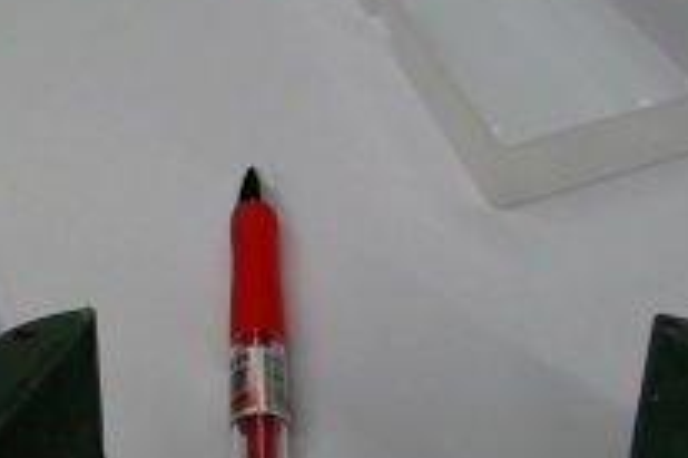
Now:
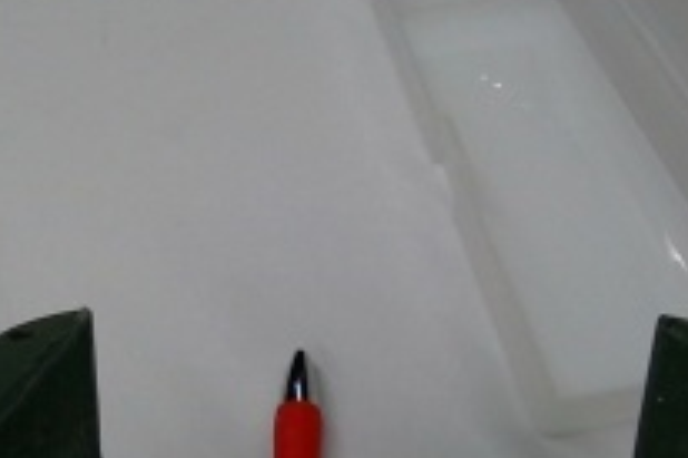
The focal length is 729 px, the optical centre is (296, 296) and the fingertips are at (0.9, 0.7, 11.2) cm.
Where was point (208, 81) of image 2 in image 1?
out of view
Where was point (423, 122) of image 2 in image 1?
out of view
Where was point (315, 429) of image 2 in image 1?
[271, 227]
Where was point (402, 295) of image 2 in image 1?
[348, 118]
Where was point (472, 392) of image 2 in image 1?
[427, 187]
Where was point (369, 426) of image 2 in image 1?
[325, 224]
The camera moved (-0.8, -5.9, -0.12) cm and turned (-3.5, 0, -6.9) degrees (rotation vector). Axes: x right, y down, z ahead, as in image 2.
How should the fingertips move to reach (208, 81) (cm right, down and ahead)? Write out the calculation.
Same point in image 1: out of view, so can't triangulate
Estimated depth ≈ 25.7 cm
Right of the camera = (x - centre x) · depth / focal length = (208 - 296) · 25.7 / 729 = -3.1 cm
Down from the camera = (y - centre y) · depth / focal length = (81 - 296) · 25.7 / 729 = -7.6 cm
From the fingertips = (right, down, depth) - fingertips = (-3.1, -7.6, 25.7) - (0.9, 0.7, 11.2) = (-4.0, -8.3, 14.5) cm
Between the fingers? no
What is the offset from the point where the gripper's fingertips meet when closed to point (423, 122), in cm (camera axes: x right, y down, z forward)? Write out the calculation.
Same point in image 1: out of view, so can't triangulate
Estimated depth ≈ 23.3 cm
Right of the camera = (x - centre x) · depth / focal length = (423 - 296) · 23.3 / 729 = 4.1 cm
Down from the camera = (y - centre y) · depth / focal length = (122 - 296) · 23.3 / 729 = -5.6 cm
From the fingertips = (right, down, depth) - fingertips = (4.1, -5.6, 23.3) - (0.9, 0.7, 11.2) = (3.2, -6.3, 12.1) cm
Between the fingers? no
